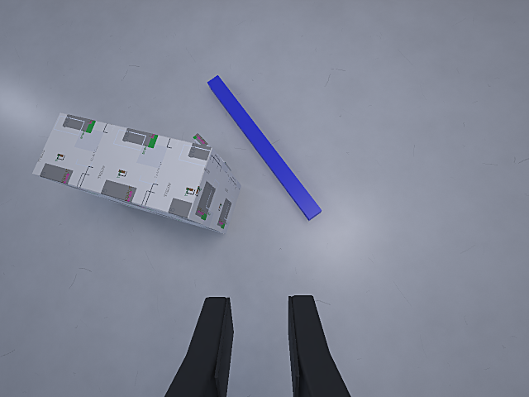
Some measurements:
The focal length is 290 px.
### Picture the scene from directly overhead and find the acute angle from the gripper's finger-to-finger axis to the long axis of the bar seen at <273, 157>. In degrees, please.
57

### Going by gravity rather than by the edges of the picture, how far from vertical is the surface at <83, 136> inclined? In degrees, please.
90

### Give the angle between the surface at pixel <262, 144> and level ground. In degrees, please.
0

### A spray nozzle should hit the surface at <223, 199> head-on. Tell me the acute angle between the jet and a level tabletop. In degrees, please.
0

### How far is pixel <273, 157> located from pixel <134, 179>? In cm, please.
18

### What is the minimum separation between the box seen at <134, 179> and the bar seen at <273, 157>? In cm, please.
5

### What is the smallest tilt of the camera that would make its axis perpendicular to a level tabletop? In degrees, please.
15

